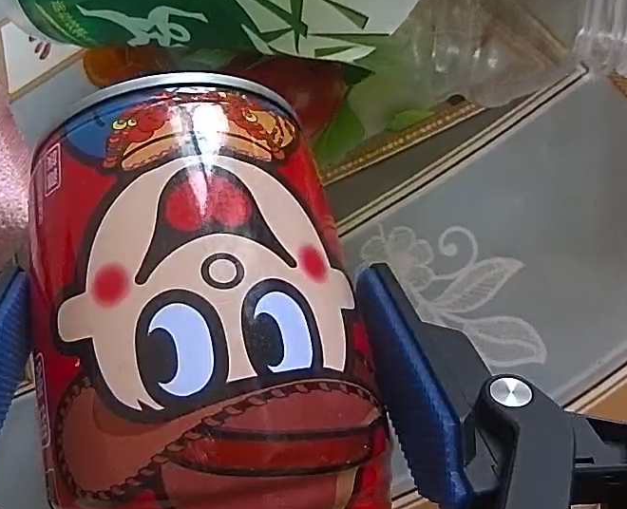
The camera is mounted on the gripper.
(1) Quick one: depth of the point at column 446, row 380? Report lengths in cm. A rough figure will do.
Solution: approx. 9 cm
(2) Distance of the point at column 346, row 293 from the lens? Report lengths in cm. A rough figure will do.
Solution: approx. 11 cm
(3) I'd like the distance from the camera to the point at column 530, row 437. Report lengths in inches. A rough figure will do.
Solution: approx. 3 in
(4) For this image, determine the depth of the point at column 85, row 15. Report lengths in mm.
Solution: approx. 133 mm
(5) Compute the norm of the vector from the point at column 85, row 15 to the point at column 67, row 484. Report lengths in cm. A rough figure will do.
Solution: approx. 11 cm
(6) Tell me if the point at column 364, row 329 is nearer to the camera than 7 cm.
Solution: nope
